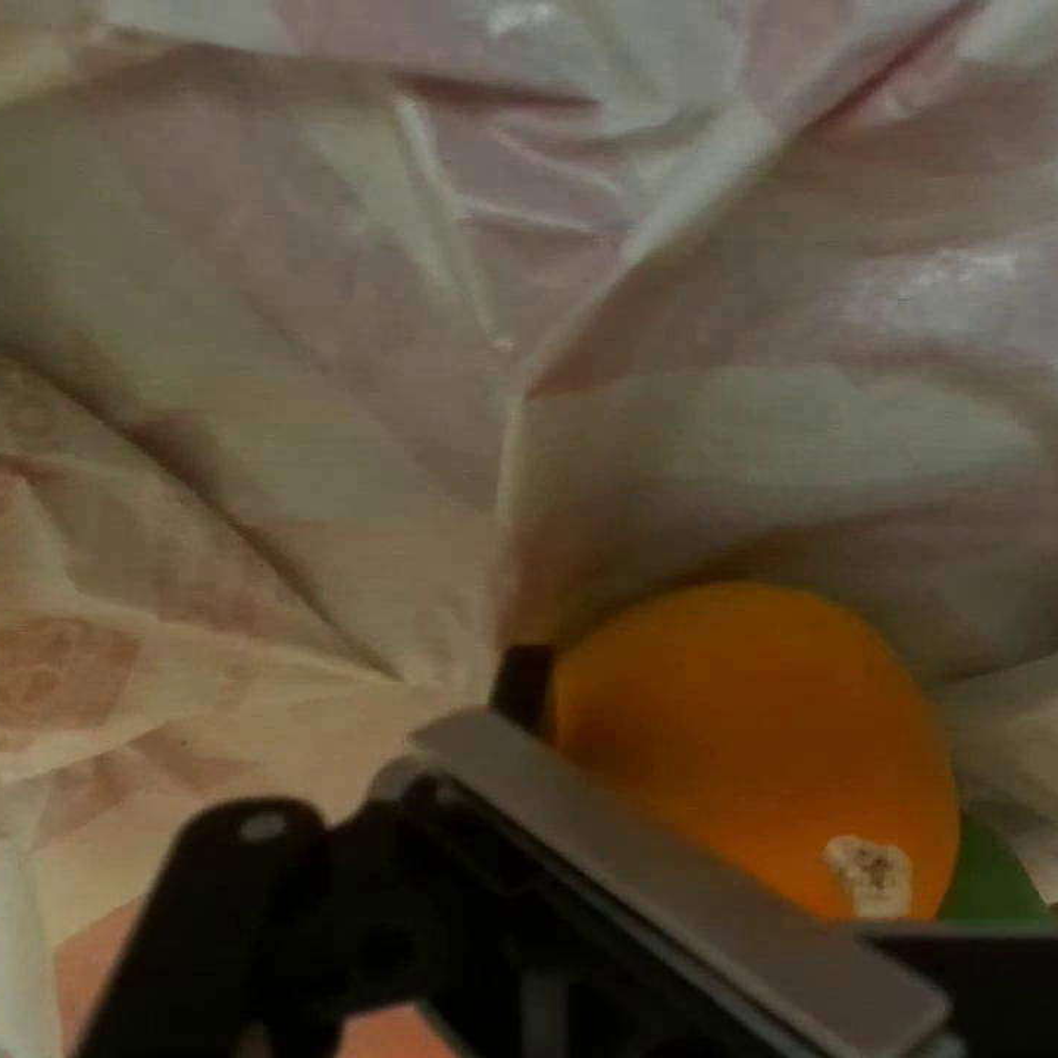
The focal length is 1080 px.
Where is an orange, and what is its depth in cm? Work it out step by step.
Position in the image: (739, 710)
Opposite edges: (602, 624), (958, 840)
Apparent span = sqrt((958 - 602)^2 + (840 - 624)^2) = 416 px
Real span: about 6.3 cm
Distance = focal length * real span / apparent span = 1080 * 6.3 / 416 = 16.4 cm
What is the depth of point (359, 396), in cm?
16.0
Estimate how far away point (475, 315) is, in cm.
14.9
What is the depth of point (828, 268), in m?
0.155
